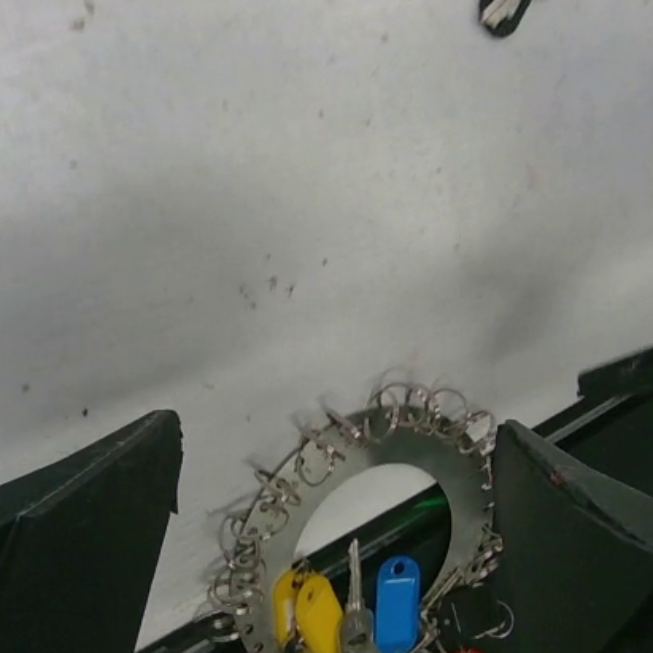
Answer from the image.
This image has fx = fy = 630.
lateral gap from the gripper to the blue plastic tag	right 2.5 cm
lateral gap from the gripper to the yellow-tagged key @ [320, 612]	left 1.0 cm
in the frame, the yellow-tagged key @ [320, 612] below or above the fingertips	below
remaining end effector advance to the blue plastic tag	1.9 cm
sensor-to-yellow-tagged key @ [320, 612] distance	26.8 cm
